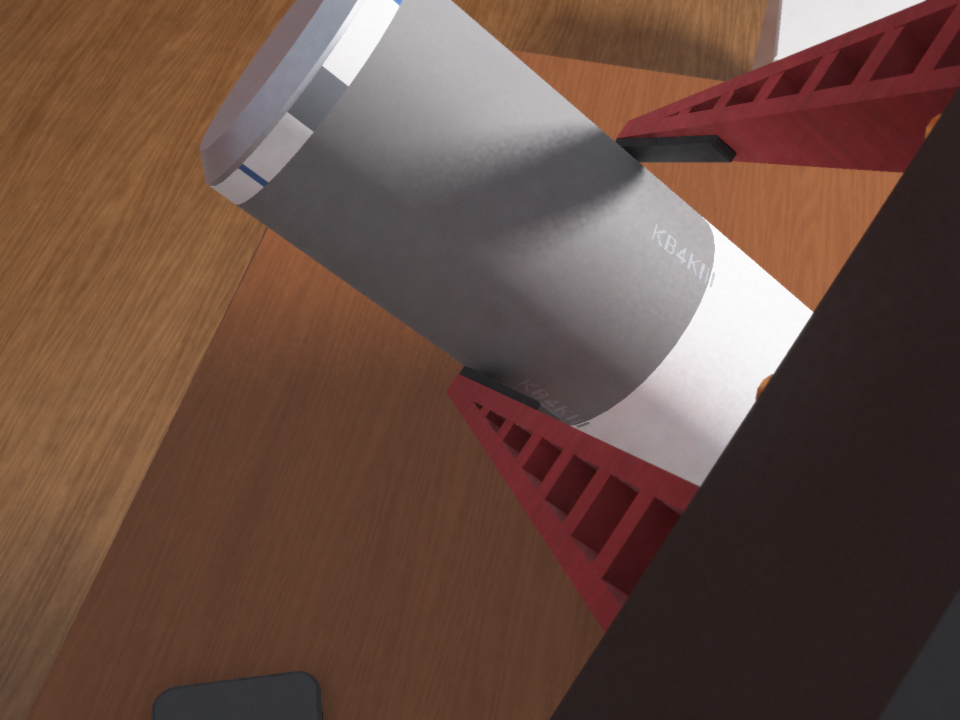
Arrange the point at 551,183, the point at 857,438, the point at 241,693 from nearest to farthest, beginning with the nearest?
1. the point at 857,438
2. the point at 551,183
3. the point at 241,693

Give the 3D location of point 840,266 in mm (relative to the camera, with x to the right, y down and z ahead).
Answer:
(214, -56, 681)

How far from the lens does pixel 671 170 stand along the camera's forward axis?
73.3 centimetres

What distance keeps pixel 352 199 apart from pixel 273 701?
1.178 ft

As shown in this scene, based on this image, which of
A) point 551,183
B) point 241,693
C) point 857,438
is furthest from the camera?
point 241,693

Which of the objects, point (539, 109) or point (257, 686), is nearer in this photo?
point (539, 109)

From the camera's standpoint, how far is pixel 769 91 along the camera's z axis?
182 mm

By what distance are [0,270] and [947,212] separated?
6.358ft

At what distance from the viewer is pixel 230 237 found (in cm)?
191.4

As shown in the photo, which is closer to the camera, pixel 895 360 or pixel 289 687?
pixel 895 360

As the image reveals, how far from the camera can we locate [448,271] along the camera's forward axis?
200 mm

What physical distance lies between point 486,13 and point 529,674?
6.573ft

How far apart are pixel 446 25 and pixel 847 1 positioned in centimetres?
164.6

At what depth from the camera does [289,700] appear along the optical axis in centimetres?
49.8

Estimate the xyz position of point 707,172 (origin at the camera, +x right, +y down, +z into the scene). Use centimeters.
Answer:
(14.5, -12.0, 73.2)

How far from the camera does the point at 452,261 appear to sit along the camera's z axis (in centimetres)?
19.9

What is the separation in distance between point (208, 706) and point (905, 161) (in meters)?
0.418

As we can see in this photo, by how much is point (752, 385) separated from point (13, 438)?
1606 mm

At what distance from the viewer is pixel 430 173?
191 mm

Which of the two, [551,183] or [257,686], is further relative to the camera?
[257,686]

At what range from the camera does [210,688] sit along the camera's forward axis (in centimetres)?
50.1

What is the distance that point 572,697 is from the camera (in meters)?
0.112

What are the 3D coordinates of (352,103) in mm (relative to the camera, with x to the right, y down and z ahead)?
(-21, -41, 184)
